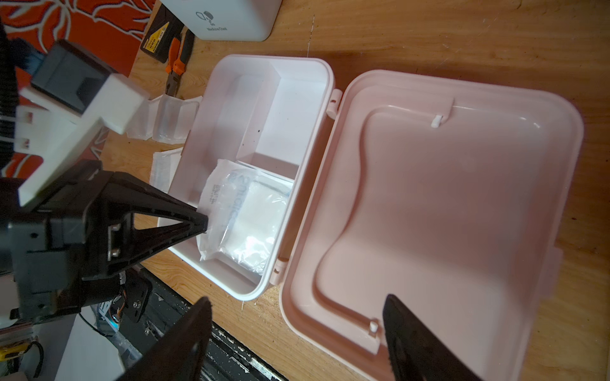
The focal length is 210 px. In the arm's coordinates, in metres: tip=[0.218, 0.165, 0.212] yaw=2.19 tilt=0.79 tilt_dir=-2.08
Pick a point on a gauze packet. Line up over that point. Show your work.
Gauze packet: at (254, 210)
Going straight down, the gripper lands at: (346, 275)
Offset right in the picture ~ -0.094 m
Offset up in the picture ~ 0.056 m
Picture right, in the arm's axes = (cos(yaw), sin(yaw)) = (cos(2.19), sin(2.19)) = (-0.580, 0.814)
Picture up, in the arm's axes = (-sin(yaw), cos(yaw)) = (-0.814, -0.580)
Move = offset right * picture right + offset up * picture up = -0.094 * (-0.580, 0.814) + 0.056 * (-0.814, -0.580) = (0.009, -0.109) m
Target = tip + move = (0.218, 0.165) + (0.009, -0.109) = (0.227, 0.056) m
Length of the move = sqrt(0.009**2 + (-0.109)**2) = 0.109 m
Lined up before moving (within 0.02 m)? 0.109 >= 0.02, so no
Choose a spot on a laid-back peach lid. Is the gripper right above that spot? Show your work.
Laid-back peach lid: at (430, 198)
Going straight down, the gripper lands at: (346, 275)
Offset right in the picture ~ 0.070 m
Offset up in the picture ~ 0.060 m
Picture right, in the arm's axes = (cos(yaw), sin(yaw)) = (cos(2.19), sin(2.19)) = (-0.580, 0.814)
Picture up, in the arm's axes = (-sin(yaw), cos(yaw)) = (-0.814, -0.580)
Move = offset right * picture right + offset up * picture up = 0.070 * (-0.580, 0.814) + 0.060 * (-0.814, -0.580) = (-0.089, 0.022) m
Target = tip + move = (0.218, 0.165) + (-0.089, 0.022) = (0.129, 0.187) m
Length of the move = sqrt((-0.089)**2 + 0.022**2) = 0.092 m
Lined up (within 0.02 m)? 0.092 >= 0.02, so no
